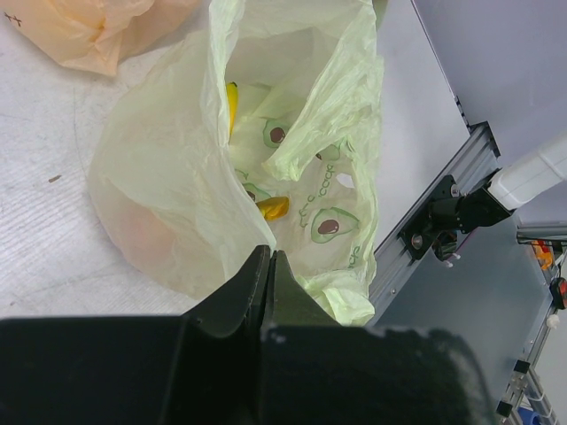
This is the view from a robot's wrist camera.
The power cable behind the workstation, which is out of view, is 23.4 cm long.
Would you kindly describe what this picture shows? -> The picture shows an open, pale green bag printed with avocados on a white surface, with a peach-coloured bag behind it, a dark gripper at the bottom and a white and black mechanical part at the right.
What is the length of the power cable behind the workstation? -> The power cable is 23.4 cm long.
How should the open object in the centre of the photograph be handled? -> It should be grasped gently by its rim, as its material appears thin and its contents might otherwise spill.
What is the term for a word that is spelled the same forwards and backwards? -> A palindrome
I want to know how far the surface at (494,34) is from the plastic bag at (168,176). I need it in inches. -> Between the surface at (494,34) and the plastic bag at (168,176), the distance is 29.4 in.
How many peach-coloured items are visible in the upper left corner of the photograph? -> One
